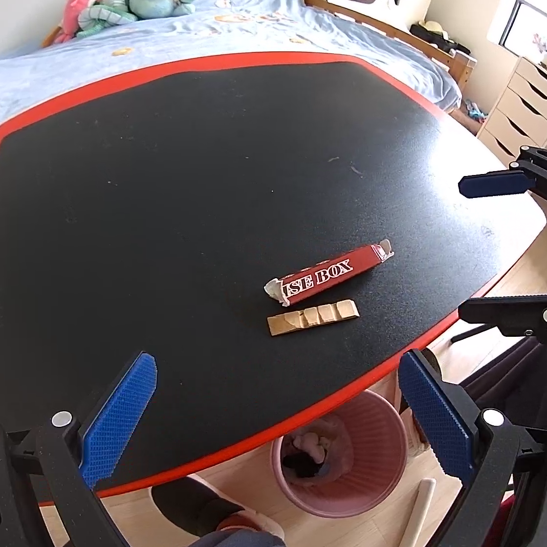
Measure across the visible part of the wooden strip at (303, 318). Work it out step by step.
Physical size ≈ 5.8 cm
Edge pixels: (268, 326), (356, 307)
Size in the image = √((356 − 268)² + (326 − 307)²) = 90 px
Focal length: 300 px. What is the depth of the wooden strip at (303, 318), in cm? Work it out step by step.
Depth = focal length × physical size / size in the image = 300 × 5.8 / 90 = 19.3 cm
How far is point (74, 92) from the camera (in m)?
0.325
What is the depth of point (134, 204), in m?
0.219
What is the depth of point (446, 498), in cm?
48.3
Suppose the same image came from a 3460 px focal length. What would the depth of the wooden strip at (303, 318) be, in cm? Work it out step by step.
Depth = focal length × physical size / size in the image = 3460 × 5.8 / 90 = 223.0 cm
